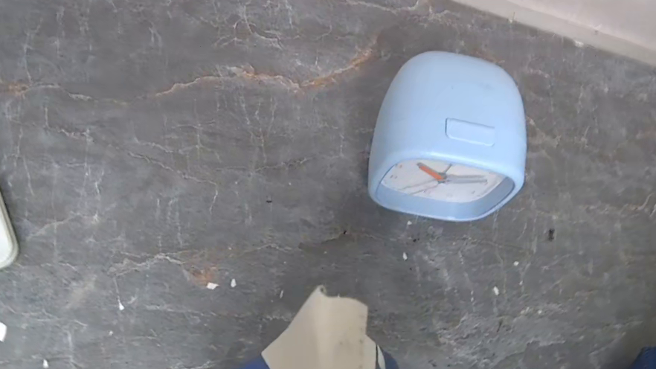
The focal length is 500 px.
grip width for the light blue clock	9 cm
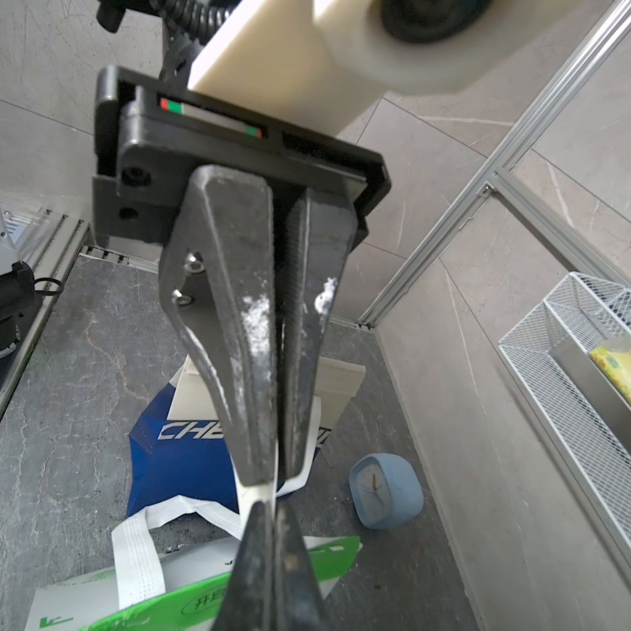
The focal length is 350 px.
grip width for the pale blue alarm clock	11 cm
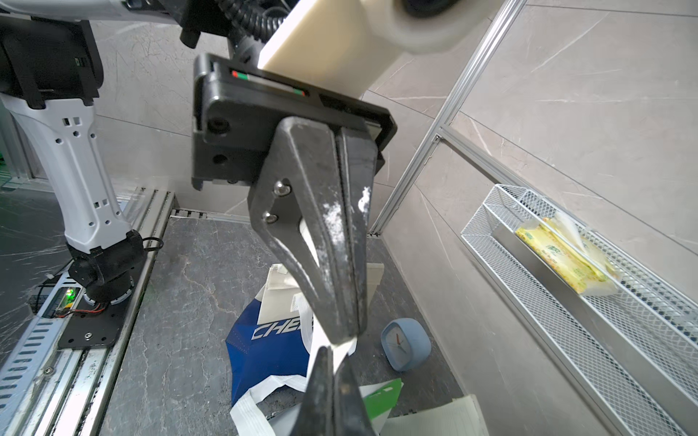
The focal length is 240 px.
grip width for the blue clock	11 cm
